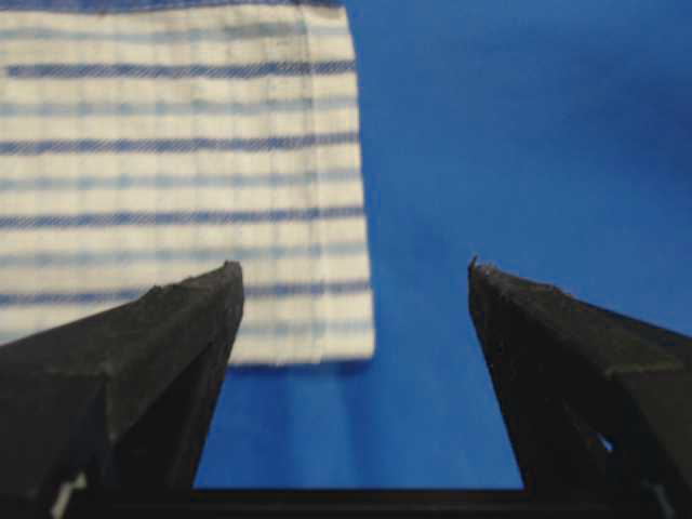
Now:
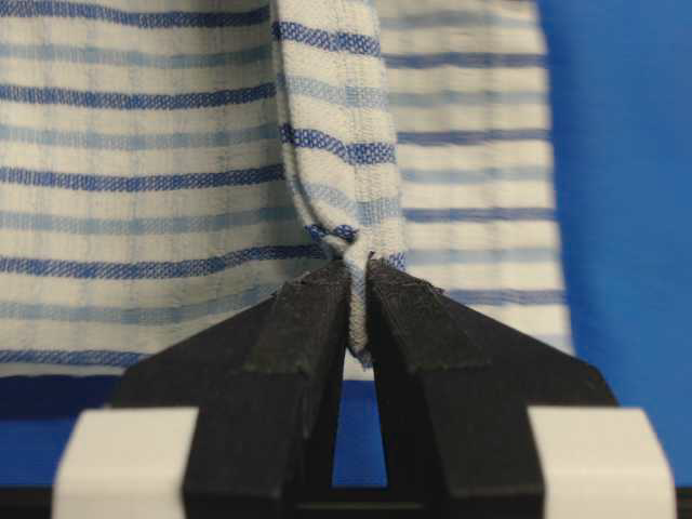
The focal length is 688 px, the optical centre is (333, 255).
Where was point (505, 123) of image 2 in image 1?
[321, 128]
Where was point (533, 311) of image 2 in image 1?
[344, 302]
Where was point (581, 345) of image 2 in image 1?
[388, 325]
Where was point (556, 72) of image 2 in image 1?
[369, 74]
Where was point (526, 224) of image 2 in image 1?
[340, 221]
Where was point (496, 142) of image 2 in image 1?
[314, 145]
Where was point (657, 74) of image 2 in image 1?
[461, 70]
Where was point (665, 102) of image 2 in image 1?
[467, 97]
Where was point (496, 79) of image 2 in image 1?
[312, 86]
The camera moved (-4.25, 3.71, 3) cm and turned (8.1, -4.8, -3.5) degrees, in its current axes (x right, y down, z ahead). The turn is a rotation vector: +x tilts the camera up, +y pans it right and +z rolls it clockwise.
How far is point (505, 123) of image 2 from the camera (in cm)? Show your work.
Match in image 1: (321, 128)
Lens distortion: small
Without the rotation = (321, 128) rotated by (-8.1, 4.8, 3.5) degrees = (383, 228)
Disparity in x = 383 - 505 = -122 px
Pixels from centre = 383 - 333 = 50 px
Depth = (focal length × move right - pixels from centre × move ahead) / disparity = (688 × (-4.25) - 50 × 3) / (-122) = (-2924 - 150) / (-122) = -3074 / (-122) = 25.2 cm
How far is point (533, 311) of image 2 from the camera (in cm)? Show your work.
Match in image 1: (344, 302)
Lens distortion: small
Without the rotation = (344, 302) rotated by (-8.1, 4.8, 3.5) degrees = (397, 404)
Disparity in x = 397 - 533 = -136 px
Pixels from centre = 397 - 333 = 64 px
Depth = (focal length × move right - pixels from centre × move ahead) / disparity = (688 × (-4.25) - 64 × 3) / (-136) = (-2924 - 192) / (-136) = -3116 / (-136) = 22.9 cm
